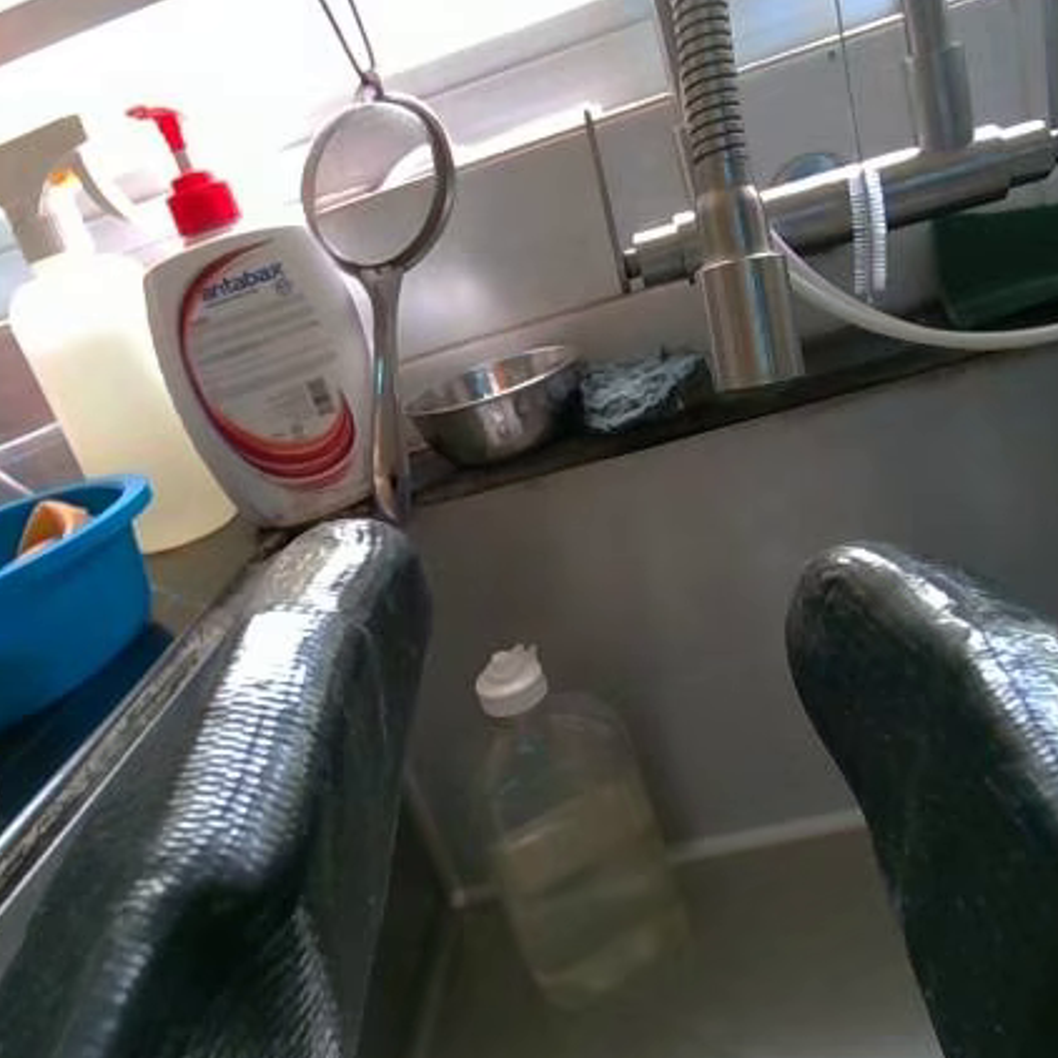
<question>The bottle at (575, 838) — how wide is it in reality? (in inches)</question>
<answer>2.9 inches</answer>
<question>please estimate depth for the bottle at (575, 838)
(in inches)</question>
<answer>17.2 inches</answer>
